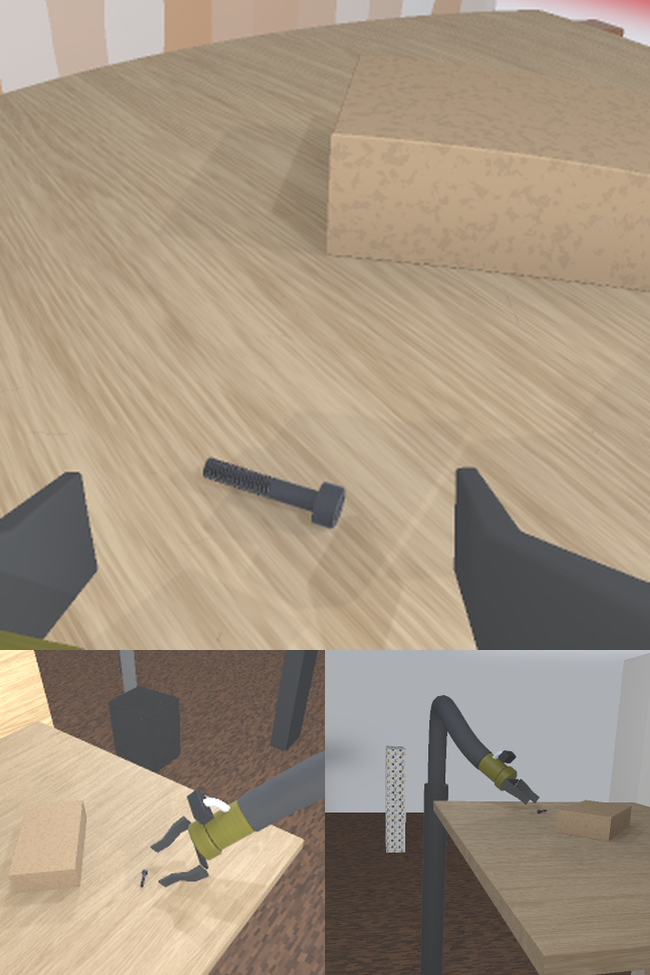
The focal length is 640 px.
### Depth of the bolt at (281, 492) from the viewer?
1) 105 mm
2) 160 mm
2

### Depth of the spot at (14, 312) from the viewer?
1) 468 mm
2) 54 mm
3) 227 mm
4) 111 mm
3

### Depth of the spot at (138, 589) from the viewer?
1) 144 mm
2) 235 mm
1

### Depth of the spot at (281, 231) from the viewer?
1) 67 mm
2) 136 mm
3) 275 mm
3

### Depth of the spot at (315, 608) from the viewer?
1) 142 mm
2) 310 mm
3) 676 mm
1

